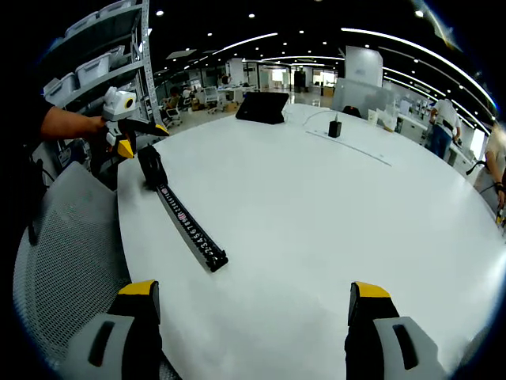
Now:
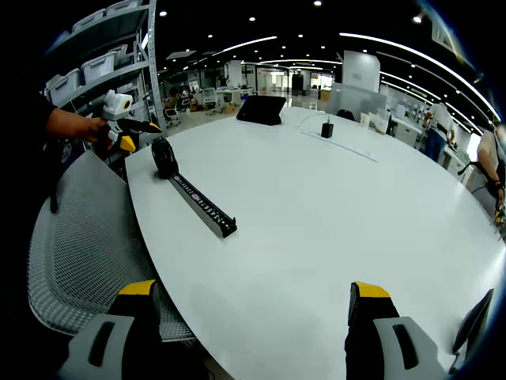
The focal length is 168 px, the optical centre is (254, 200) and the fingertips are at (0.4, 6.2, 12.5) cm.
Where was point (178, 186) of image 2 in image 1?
[164, 201]
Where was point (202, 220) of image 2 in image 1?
[187, 246]
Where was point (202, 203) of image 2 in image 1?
[188, 225]
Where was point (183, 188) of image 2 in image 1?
[169, 204]
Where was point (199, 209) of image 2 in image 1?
[185, 233]
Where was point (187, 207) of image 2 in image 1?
[173, 226]
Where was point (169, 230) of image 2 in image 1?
[152, 257]
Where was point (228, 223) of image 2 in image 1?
[217, 254]
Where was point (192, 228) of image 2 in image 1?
[177, 256]
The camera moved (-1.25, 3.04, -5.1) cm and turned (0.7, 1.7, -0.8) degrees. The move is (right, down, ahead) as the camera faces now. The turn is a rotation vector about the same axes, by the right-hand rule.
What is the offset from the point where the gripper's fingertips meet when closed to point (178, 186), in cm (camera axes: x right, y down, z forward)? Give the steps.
In image 1: (164, 201)
Lens distortion: too large to triangulate
Depth ≈ 31.5 cm
Right of the camera ≈ -15.5 cm
Down from the camera ≈ -2.8 cm
From the fingertips = (right, down, depth) − fingertips = (-15.5, -2.8, 31.5) − (0.4, 6.2, 12.5) = (-15.9, -9.0, 19.0) cm
Between the fingers? no
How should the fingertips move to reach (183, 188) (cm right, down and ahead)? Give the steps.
In image 1: (169, 204)
Lens distortion: too large to triangulate
Depth ≈ 30.6 cm
Right of the camera ≈ -14.0 cm
Down from the camera ≈ -2.2 cm
From the fingertips = (right, down, depth) − fingertips = (-14.0, -2.2, 30.6) − (0.4, 6.2, 12.5) = (-14.4, -8.4, 18.1) cm
Between the fingers? no
